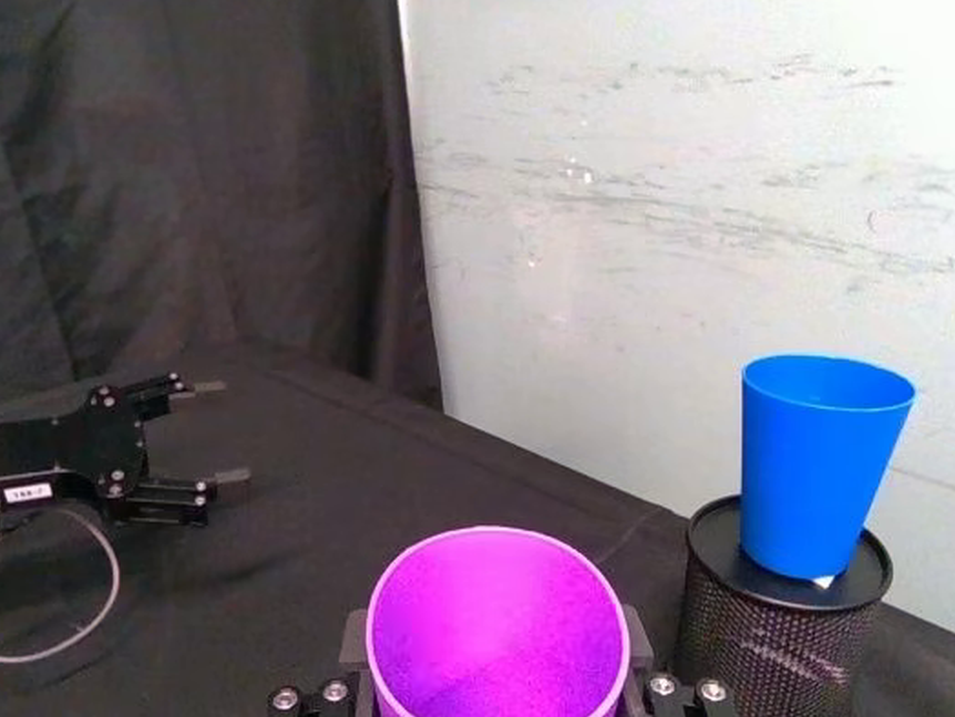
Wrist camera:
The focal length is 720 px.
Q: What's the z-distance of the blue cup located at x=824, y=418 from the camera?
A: 26.2 centimetres
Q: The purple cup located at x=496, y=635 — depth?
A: 17.1 centimetres
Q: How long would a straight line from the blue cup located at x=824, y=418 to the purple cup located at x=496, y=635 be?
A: 16.5 centimetres
